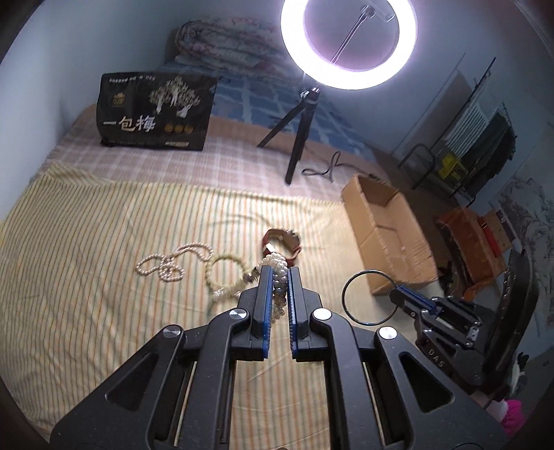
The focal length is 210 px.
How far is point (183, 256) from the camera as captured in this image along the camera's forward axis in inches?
10.29

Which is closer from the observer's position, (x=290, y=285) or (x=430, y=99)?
(x=290, y=285)

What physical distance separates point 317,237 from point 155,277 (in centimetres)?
27.0

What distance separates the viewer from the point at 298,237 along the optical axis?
32.6 centimetres

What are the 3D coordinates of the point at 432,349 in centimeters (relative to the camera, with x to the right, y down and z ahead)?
(12.7, 10.7, 11.6)

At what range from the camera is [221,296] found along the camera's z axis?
0.815 ft

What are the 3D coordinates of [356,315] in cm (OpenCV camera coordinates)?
(12.7, 15.6, 30.2)

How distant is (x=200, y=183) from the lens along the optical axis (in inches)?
13.69

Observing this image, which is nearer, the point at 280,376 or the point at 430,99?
the point at 280,376

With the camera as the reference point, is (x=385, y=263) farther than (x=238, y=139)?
No

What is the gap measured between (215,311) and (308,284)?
14.3 centimetres

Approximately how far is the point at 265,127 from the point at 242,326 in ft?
2.021

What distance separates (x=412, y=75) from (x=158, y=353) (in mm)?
2216

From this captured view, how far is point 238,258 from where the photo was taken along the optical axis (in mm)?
289

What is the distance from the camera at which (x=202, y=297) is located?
0.781ft

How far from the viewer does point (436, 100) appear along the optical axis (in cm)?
145.7

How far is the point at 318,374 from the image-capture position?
22.4 centimetres
